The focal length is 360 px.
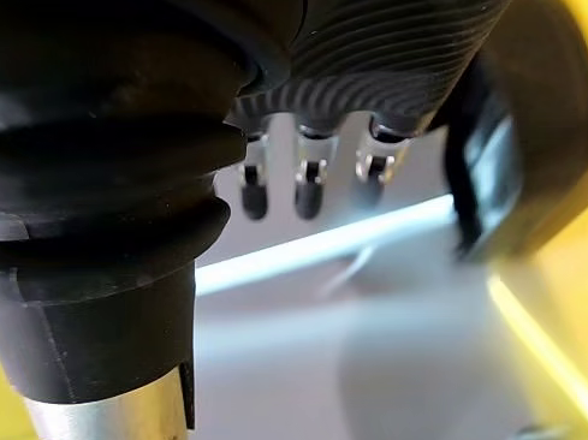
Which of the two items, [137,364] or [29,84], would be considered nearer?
[29,84]

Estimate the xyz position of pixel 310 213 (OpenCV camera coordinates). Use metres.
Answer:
(0.010, -0.004, 0.220)

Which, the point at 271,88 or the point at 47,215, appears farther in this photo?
the point at 271,88

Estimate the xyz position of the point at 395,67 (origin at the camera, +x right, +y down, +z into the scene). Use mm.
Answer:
(24, -36, 94)

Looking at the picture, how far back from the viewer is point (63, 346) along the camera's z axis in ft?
0.209

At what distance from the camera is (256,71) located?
0.068m

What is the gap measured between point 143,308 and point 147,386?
22mm

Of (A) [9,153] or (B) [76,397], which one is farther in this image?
(B) [76,397]

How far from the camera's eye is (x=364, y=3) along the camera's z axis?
7.2cm

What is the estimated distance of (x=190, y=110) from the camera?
0.058 m

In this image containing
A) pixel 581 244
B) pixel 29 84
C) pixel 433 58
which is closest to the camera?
pixel 29 84

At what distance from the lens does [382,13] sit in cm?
7.5

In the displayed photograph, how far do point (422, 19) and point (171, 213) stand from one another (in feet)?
0.204

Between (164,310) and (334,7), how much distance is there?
66mm

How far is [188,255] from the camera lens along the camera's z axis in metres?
0.066

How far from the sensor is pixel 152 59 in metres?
0.050

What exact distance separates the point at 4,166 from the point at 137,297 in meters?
0.031

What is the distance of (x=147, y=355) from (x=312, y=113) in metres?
0.080

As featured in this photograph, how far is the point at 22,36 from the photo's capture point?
0.134 feet

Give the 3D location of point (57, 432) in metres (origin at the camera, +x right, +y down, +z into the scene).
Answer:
(-0.054, 0.048, 0.074)

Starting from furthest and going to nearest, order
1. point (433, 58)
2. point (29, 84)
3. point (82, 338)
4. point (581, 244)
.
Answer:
1. point (581, 244)
2. point (433, 58)
3. point (82, 338)
4. point (29, 84)

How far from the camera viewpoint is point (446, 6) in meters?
0.075
